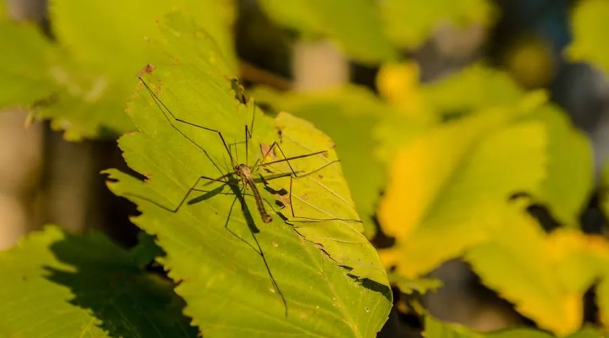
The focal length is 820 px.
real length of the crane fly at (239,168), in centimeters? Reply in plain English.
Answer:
At its longest, the crane fly at (239,168) measures roughly 6.2 centimeters.
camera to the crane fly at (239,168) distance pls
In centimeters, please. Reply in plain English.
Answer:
The crane fly at (239,168) lies at roughly 19.2 centimeters from the camera.
